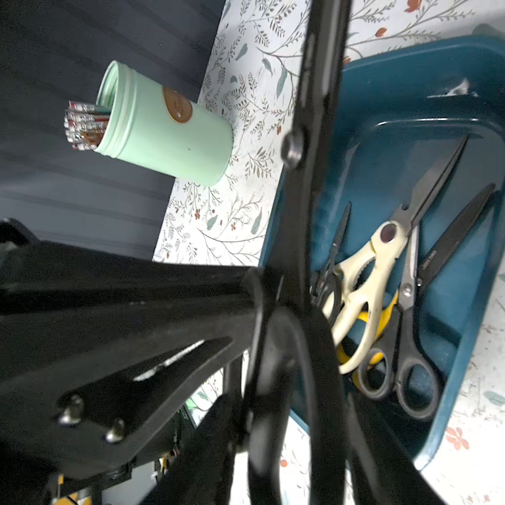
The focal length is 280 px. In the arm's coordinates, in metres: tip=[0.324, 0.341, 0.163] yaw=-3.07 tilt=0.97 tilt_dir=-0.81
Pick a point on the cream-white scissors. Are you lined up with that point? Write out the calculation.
Cream-white scissors: pixel (381, 251)
Where the gripper would land if it went straight down: (296, 409)
Gap right in the image ≈ -0.033 m (measured parallel to the ground, though from here the point appears right of the landing spot)
Gap up in the image ≈ 0.078 m
Image right, in the arm's axes = (cos(yaw), sin(yaw)) = (cos(-3.07), sin(-3.07)) = (-0.997, -0.072)
Image up, in the arm's axes = (-sin(yaw), cos(yaw)) = (0.072, -0.997)
Move = gap right · image right + gap up · image up = -0.033 · (-0.997, -0.072) + 0.078 · (0.072, -0.997) = (0.039, -0.075) m
Target = tip + move = (0.324, 0.341) + (0.039, -0.075) = (0.363, 0.266) m
Length of the move = √(0.039² + (-0.075)²) = 0.085 m
Lined up (within 0.02 m)? 0.085 ≥ 0.02, so no
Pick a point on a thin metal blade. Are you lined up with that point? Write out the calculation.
Thin metal blade: pixel (456, 232)
Where the gripper would land if it went straight down: (296, 409)
Gap right in the image ≈ 0.023 m
Gap up in the image ≈ 0.083 m
Image right, in the arm's axes = (cos(yaw), sin(yaw)) = (cos(-3.07), sin(-3.07)) = (-0.997, -0.072)
Image up, in the arm's axes = (-sin(yaw), cos(yaw)) = (0.072, -0.997)
Move = gap right · image right + gap up · image up = 0.023 · (-0.997, -0.072) + 0.083 · (0.072, -0.997) = (-0.017, -0.084) m
Target = tip + move = (0.324, 0.341) + (-0.017, -0.084) = (0.307, 0.257) m
Length of the move = √((-0.017)² + (-0.084)²) = 0.086 m
Lined up (within 0.02 m)? 0.086 ≥ 0.02, so no
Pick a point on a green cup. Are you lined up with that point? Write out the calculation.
Green cup: pixel (165, 134)
Where the gripper would land if it went straight down: (296, 409)
Gap right in the image ≈ -0.269 m
Gap up in the image ≈ 0.238 m
Image right, in the arm's axes = (cos(yaw), sin(yaw)) = (cos(-3.07), sin(-3.07)) = (-0.997, -0.072)
Image up, in the arm's axes = (-sin(yaw), cos(yaw)) = (0.072, -0.997)
Move = gap right · image right + gap up · image up = -0.269 · (-0.997, -0.072) + 0.238 · (0.072, -0.997) = (0.285, -0.218) m
Target = tip + move = (0.324, 0.341) + (0.285, -0.218) = (0.609, 0.123) m
Length of the move = √(0.285² + (-0.218)²) = 0.359 m
Lined up (within 0.02 m)? 0.359 ≥ 0.02, so no
